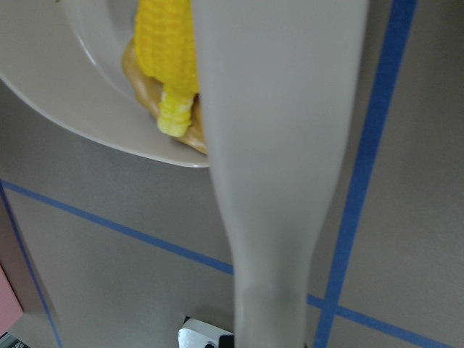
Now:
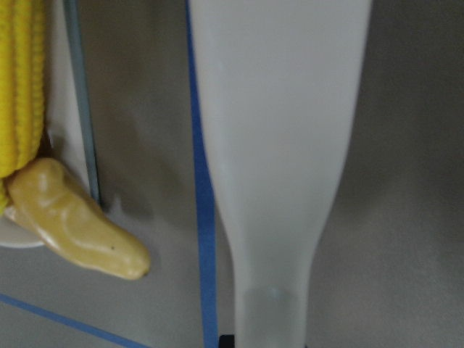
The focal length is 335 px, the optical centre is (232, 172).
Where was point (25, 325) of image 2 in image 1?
[141, 257]
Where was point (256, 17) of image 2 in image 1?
out of view
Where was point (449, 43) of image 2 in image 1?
out of view
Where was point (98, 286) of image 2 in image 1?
hidden
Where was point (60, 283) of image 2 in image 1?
[190, 215]
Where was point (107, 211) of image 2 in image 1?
hidden
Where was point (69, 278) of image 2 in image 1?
[202, 210]
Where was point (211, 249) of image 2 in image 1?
[366, 180]
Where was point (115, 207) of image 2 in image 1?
hidden
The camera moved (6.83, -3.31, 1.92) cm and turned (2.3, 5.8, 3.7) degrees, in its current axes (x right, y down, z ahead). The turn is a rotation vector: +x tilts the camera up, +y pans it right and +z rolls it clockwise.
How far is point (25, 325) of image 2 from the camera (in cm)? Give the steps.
Match in image 1: (141, 257)
Lens distortion: small
Corrected for the turn = (141, 257) rotated by (-2.3, -5.8, -3.7) degrees = (109, 282)
Parallax in x = 109 − 25 = 84 px
Pixels from centre = 109 − 232 = -123 px
Depth = (focal length × move right − pixels from centre × move ahead) ÷ parallax = (335 × 6.83 − (-123) × 1.92) ÷ 84 = (2288.05 − (-236.16)) ÷ 84 = 2524.21 ÷ 84 = 30.1 cm
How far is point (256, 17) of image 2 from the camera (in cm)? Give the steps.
Match in image 1: out of view, so can't triangulate
Estimated depth ≈ 8.5 cm
